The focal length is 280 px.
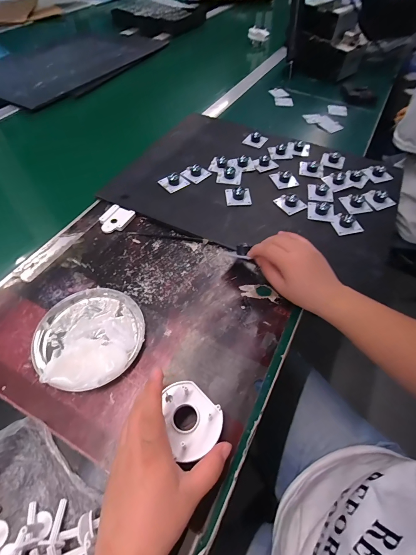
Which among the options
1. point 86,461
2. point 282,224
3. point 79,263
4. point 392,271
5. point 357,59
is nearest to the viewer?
point 86,461

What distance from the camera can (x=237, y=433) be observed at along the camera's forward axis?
296 mm

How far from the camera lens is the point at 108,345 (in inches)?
13.27

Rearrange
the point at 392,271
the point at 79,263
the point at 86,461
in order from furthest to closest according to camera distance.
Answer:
the point at 392,271 → the point at 79,263 → the point at 86,461

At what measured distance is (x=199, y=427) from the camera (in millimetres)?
277

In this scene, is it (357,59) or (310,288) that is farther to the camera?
(357,59)

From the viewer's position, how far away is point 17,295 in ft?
1.267

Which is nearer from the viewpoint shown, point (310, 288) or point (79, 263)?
point (310, 288)

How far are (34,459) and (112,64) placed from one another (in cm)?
102.3

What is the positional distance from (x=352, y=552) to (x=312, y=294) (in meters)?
0.234

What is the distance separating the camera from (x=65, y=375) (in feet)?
1.017

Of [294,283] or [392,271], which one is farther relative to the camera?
[392,271]

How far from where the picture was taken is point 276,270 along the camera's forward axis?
359 millimetres

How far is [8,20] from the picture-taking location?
3.704 feet

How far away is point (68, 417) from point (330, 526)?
273 millimetres

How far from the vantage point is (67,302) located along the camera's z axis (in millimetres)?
377

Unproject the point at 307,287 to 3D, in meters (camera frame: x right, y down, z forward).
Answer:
(0.125, 0.013, 0.354)

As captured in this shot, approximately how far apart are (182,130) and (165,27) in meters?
0.829

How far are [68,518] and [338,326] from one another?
0.342 metres

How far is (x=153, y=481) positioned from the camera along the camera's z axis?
22.1 cm

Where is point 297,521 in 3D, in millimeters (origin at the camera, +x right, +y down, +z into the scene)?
(107, 293, 341)

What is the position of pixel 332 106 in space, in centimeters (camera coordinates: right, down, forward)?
(32.2, -44.4, 73.6)

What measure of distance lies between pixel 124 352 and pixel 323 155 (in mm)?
544
